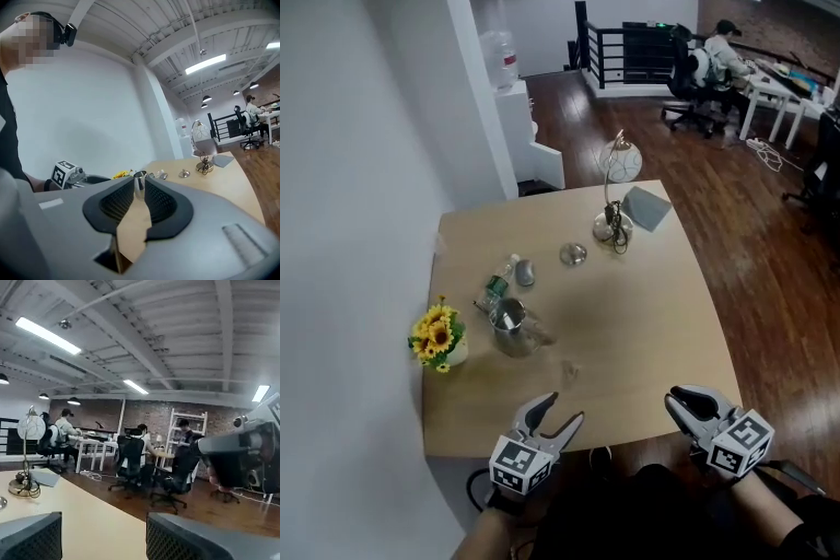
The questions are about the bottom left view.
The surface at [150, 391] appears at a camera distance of 5.30 metres.
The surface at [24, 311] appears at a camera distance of 2.06 metres.
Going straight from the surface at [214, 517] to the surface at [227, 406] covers 3.49 metres.
